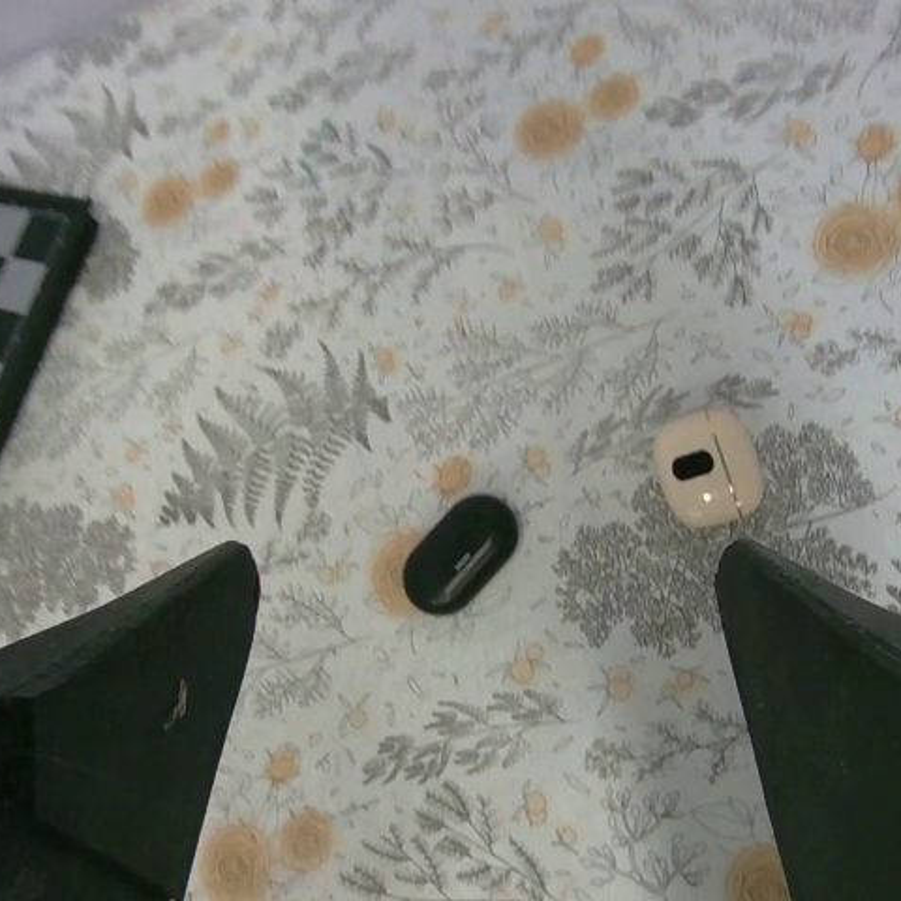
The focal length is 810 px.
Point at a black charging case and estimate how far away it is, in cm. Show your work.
Pixel: (462, 552)
Edge pixels: (412, 603), (507, 507)
Apparent span = sqrt((507 - 412)^2 + (603 - 507)^2) = 135 px
True span: about 6.6 cm
Depth = focal length * true span / apparent span = 810 * 6.6 / 135 = 39.6 cm
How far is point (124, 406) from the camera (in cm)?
50.8
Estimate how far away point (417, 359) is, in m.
0.46
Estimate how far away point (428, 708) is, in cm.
40.3
